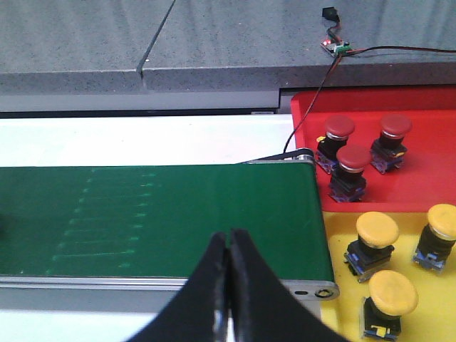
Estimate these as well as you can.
Prompt: How wide is the red cap seen at (339, 125), for grasping purposes in inches?
Response: Just about 1.4 inches.

Prompt: In this image, which is closer: the yellow button seen at (393, 293) or the yellow tray seen at (431, 322)?
Response: I'd say the yellow button.

Prompt: The red cap seen at (339, 125) to the red tray seen at (425, 182), how far in inches?
Response: 5.5 inches

